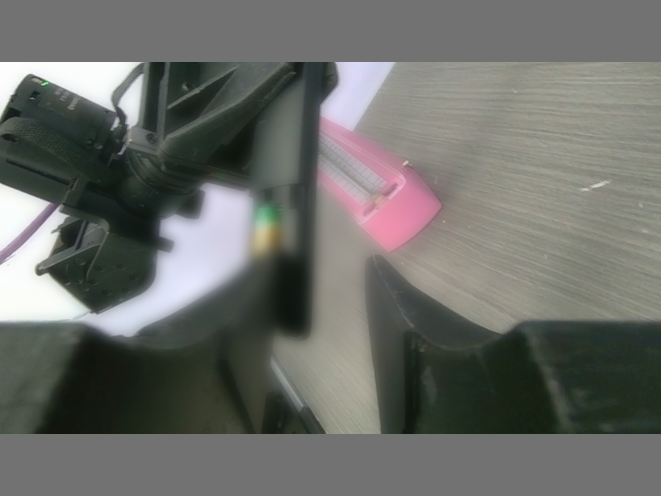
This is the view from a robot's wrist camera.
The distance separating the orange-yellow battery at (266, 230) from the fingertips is 2.5 centimeters.
